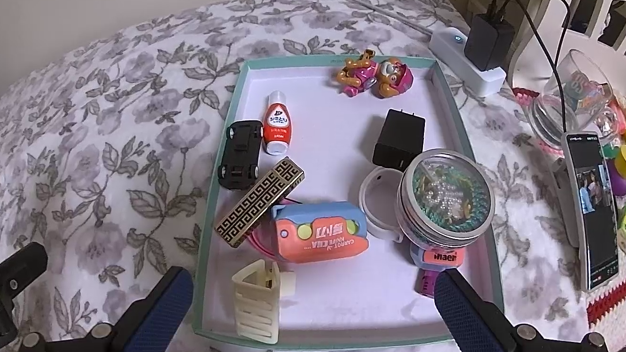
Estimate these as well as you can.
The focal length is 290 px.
Query: Of the bead jar or the small red-white bottle at (278,129), which would a right-moving sweep hit last? Return JSON.
Result: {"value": "the bead jar"}
Query: Starting at the patterned gold-black bar in the picture, which direction, left or right, leads horizontally to the bead jar? Return JSON.
Result: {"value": "right"}
Query: After releasing the orange-blue toy at (318,234), which way in the camera image should the wrist move to get to the white power strip, right or left? Return JSON.
Result: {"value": "right"}
Query: If I stand where the camera is, which way do I move my hand to go from the black toy car to the white power strip, right or left? Return JSON.
Result: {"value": "right"}
Query: Moving the bead jar and the pink dog toy at (372,75) only sideways so that one eclipses the other as seen from the camera, which does the eclipsing, the pink dog toy at (372,75) or the bead jar? Return JSON.
Result: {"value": "the bead jar"}
Query: One person says the pink dog toy at (372,75) is left of the patterned gold-black bar in the camera view; another says right. Which word did the mistaken person use: right or left? Return JSON.
Result: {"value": "left"}
